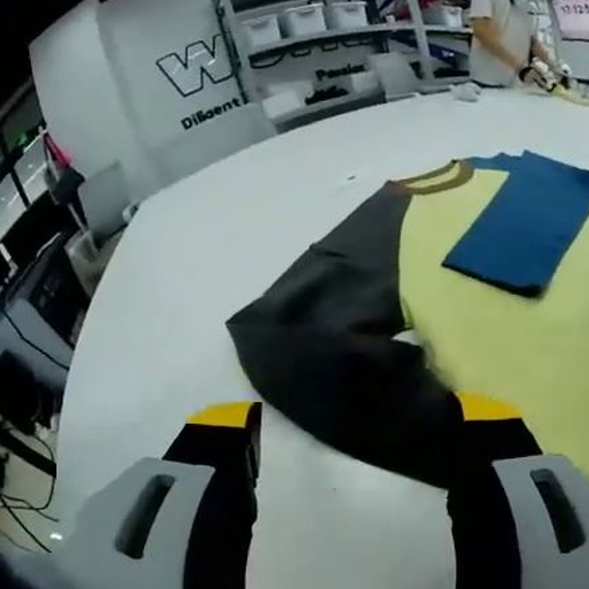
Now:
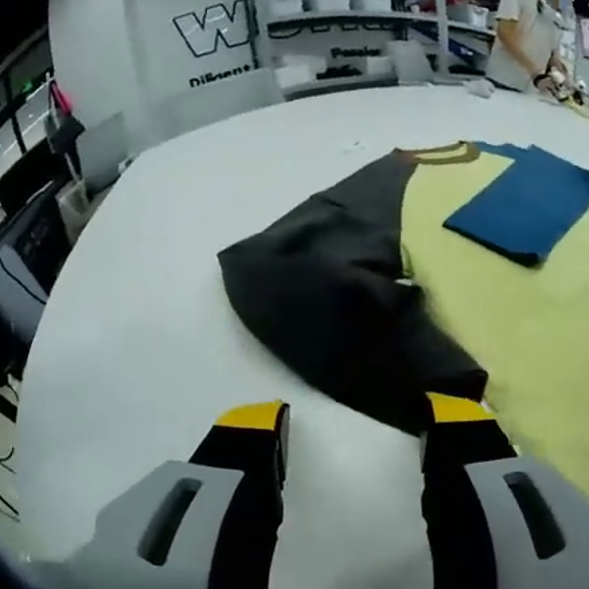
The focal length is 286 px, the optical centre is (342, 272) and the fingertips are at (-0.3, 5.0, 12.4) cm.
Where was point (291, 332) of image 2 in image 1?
[305, 400]
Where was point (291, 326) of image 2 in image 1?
[304, 394]
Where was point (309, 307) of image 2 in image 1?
[318, 376]
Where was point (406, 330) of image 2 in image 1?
[411, 389]
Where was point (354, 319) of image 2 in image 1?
[360, 384]
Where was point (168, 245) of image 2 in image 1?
[180, 308]
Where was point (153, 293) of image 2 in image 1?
[172, 361]
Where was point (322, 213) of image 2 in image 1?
[320, 267]
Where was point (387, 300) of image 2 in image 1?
[388, 363]
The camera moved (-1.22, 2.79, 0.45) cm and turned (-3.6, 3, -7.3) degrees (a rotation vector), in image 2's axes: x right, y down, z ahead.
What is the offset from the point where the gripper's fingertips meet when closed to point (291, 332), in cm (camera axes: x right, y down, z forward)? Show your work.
In image 1: (305, 400)
Lens distortion: too large to triangulate
Depth ≈ 15.1 cm
Right of the camera ≈ -2.8 cm
Down from the camera ≈ 3.3 cm
From the fingertips = (right, down, depth) − fingertips = (-2.8, 3.3, 15.1) − (-0.3, 5.0, 12.4) = (-2.5, -1.7, 2.7) cm
If I closed now, would that point be between the fingertips? no
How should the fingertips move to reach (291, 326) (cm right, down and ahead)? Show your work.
In image 1: (304, 394)
Lens distortion: too large to triangulate
Depth ≈ 15.2 cm
Right of the camera = (x − centre x) × depth ÷ focal length = (291 − 342) × 15.2 ÷ 286 = -2.7 cm
Down from the camera = (y − centre y) × depth ÷ focal length = (326 − 272) × 15.2 ÷ 286 = 2.9 cm
From the fingertips = (right, down, depth) − fingertips = (-2.7, 2.9, 15.2) − (-0.3, 5.0, 12.4) = (-2.4, -2.1, 2.8) cm
If I closed now, would that point be between the fingertips? no
